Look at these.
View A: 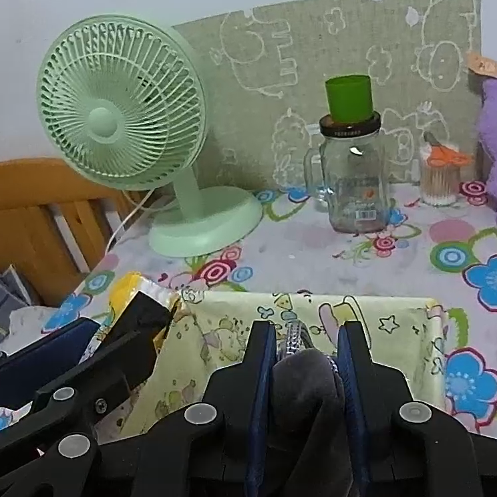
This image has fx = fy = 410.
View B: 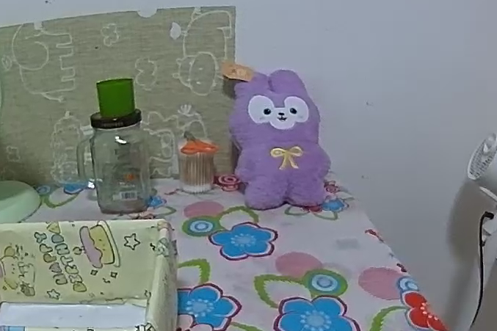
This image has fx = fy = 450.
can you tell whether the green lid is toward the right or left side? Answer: left
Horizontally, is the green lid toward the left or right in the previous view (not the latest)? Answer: right
